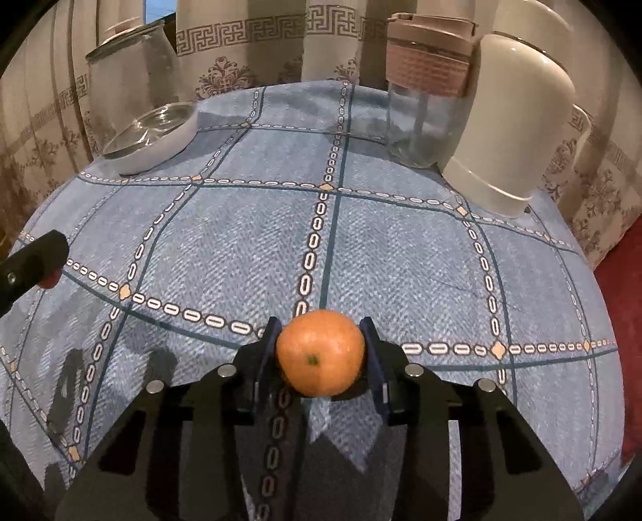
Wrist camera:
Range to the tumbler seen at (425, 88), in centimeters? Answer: about 16.8 cm
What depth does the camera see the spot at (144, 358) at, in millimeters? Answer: about 111 mm
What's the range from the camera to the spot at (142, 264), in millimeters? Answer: about 149 mm
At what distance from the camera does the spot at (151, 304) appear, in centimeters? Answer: about 13.2 cm
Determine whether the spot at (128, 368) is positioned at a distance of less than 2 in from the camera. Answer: no
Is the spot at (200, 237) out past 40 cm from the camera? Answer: no
